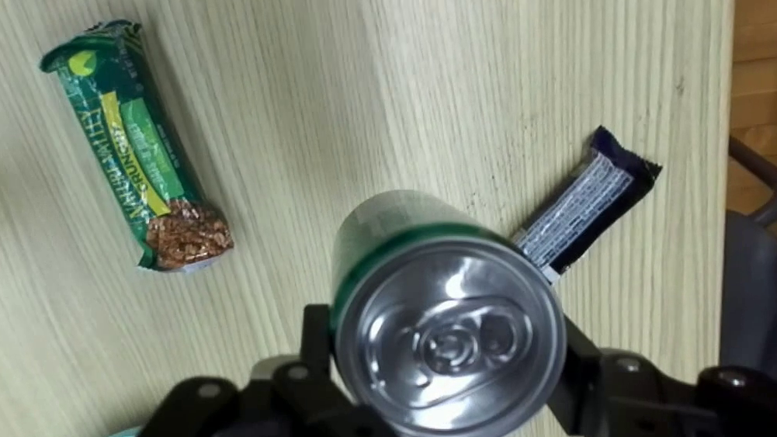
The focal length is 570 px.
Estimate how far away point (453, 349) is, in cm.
12.9
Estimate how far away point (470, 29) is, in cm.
29.3
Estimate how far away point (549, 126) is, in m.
0.314
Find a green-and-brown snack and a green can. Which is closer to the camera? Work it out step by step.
Green-and-brown snack: pixel (180, 230), depth ≈ 30.3 cm
Green can: pixel (445, 311), depth ≈ 12.8 cm
Comparison: 12.8 < 30.3
Answer: green can
